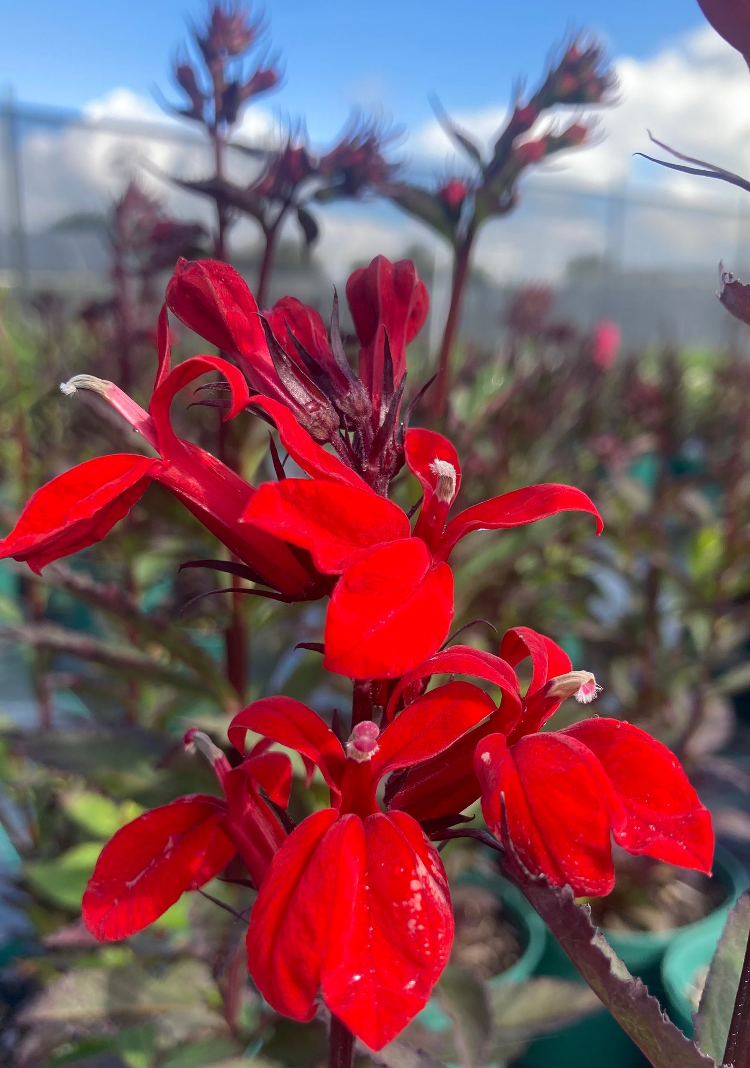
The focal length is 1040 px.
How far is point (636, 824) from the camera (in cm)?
13.3
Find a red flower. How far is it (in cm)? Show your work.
Location: (357, 871)
Edges: (341, 1019), (373, 724)
Size in the image = √((373 − 341)² + (1019 − 724)²) = 297 px
Physical size ≈ 3.7 cm
Depth = focal length × physical size ÷ size in the image = 1040 × 3.7 ÷ 297 = 13.0 cm
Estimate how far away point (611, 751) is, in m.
0.137
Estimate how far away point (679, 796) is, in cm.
13.4
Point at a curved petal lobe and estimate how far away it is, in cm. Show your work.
Location: (550, 808)
Edges: (495, 735), (610, 889)
Size in the image = √((610 − 495)² + (889 − 735)²) = 192 px
Physical size ≈ 2.4 cm
Depth = focal length × physical size ÷ size in the image = 1040 × 2.4 ÷ 192 = 13.0 cm
